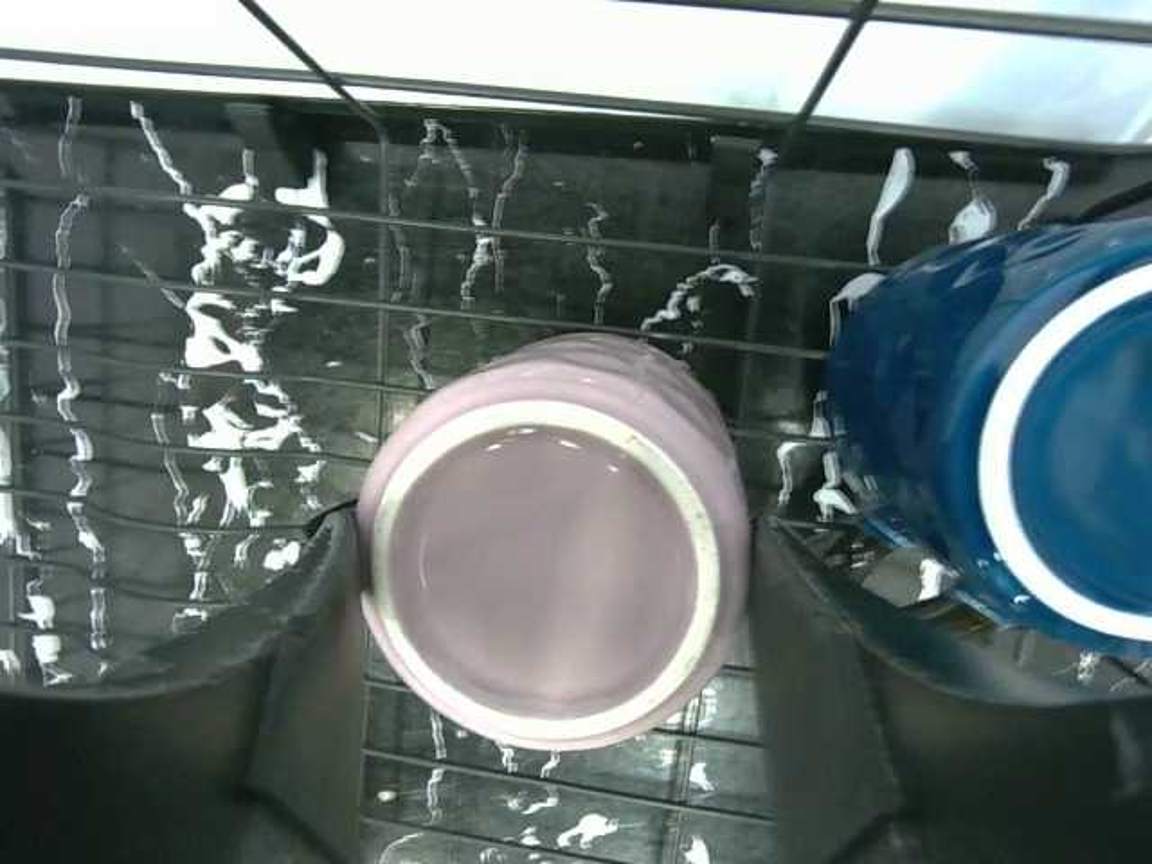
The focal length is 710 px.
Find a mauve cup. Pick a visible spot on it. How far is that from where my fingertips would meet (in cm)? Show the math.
Where the fingertips would meet: at (574, 531), depth ≈ 14.9 cm
Mauve cup: at (549, 585), depth ≈ 12.3 cm
Forward = object depth - fingertip depth = 12.3 - 14.9 = -2.6 cm
Right of the fingertips ≈ -0.4 cm
Down from the fingertips ≈ 0.6 cm
Total distance = √(forward² + right² + down²) = √((-2.6)² + (-0.4)² + 0.6²) = 2.7 cm
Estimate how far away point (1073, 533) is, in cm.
12.6
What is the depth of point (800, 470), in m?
0.24
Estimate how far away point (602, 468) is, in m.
0.12
